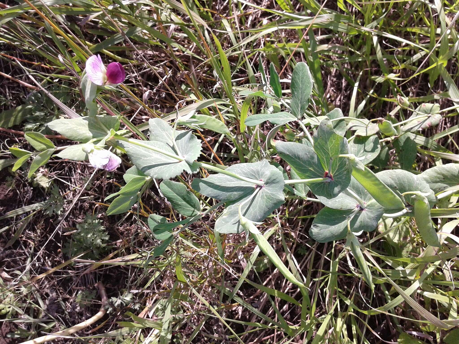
(1) Which is physically bigger? the green pea pod at x=267, y=249 or the purple pea flower at x=104, y=72
Solution: the green pea pod
(2) How far does the purple pea flower at x=104, y=72 lie from the point of view of this shot? A rough figure will do.
Solution: 275 mm
